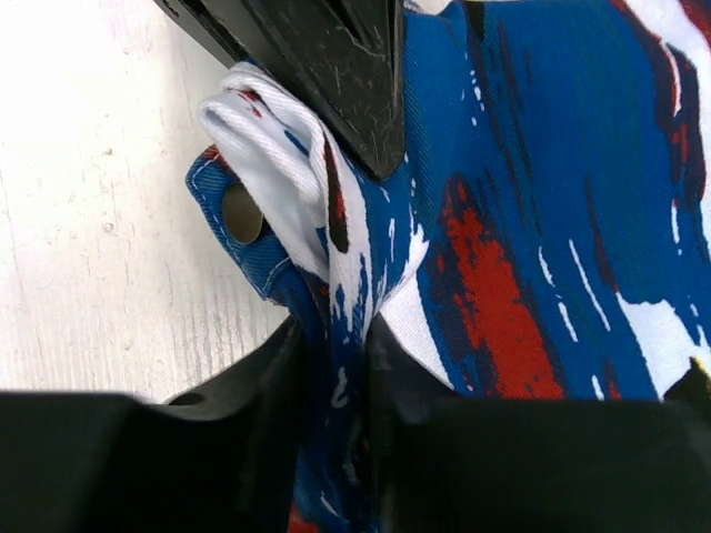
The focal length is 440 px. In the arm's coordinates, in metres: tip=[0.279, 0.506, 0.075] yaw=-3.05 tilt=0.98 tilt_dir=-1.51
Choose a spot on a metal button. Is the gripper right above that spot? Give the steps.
Metal button: at (242, 213)
Going straight down, the gripper lands at: (337, 321)
Offset right in the picture ≈ -0.027 m
Offset up in the picture ≈ 0.031 m
Picture right, in the arm's axes = (cos(yaw), sin(yaw)) = (cos(-3.05), sin(-3.05)) = (-0.996, -0.091)
Picture up, in the arm's axes = (-sin(yaw), cos(yaw)) = (0.091, -0.996)
Move = offset right * picture right + offset up * picture up = -0.027 * (-0.996, -0.091) + 0.031 * (0.091, -0.996) = (0.030, -0.028) m
Target = tip + move = (0.279, 0.506) + (0.030, -0.028) = (0.309, 0.478) m
Distance to move = sqrt(0.030^2 + (-0.028)^2) = 0.041 m
Lined up (within 0.02 m)? 0.041 >= 0.02, so no
